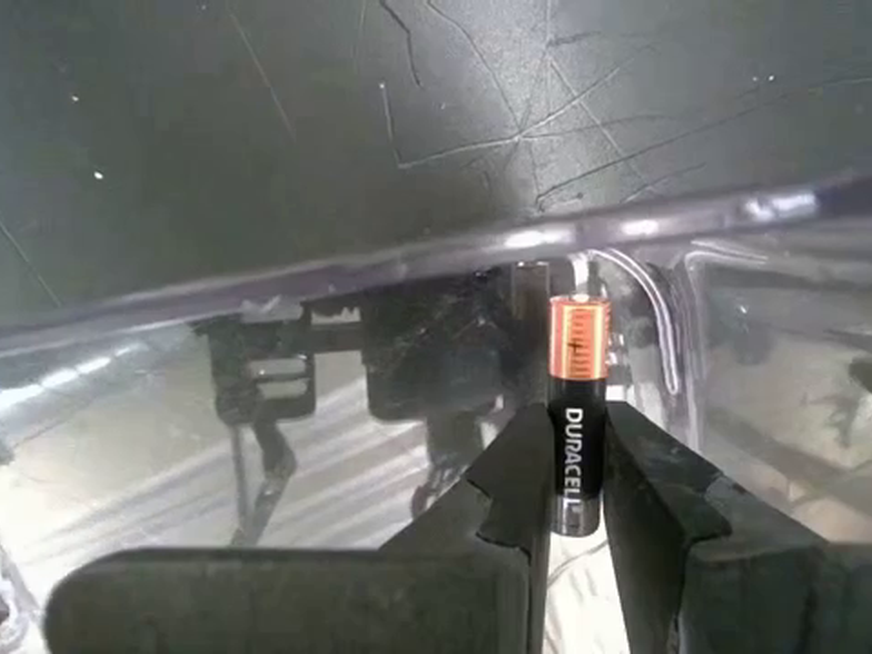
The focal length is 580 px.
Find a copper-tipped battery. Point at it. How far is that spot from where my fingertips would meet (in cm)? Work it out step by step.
Where the fingertips would meet: pixel (569, 430), depth ≈ 10.9 cm
Copper-tipped battery: pixel (578, 347), depth ≈ 9.4 cm
Forward = object depth - fingertip depth = 9.4 - 10.9 = -1.5 cm
Right of the fingertips ≈ 0.0 cm
Down from the fingertips ≈ -1.6 cm
Total distance = √(forward² + right² + down²) = √((-1.5)² + 0.0² + (-1.6)²) = 2.2 cm
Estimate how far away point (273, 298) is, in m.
0.118
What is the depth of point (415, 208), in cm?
11.8
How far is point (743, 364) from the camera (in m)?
0.133
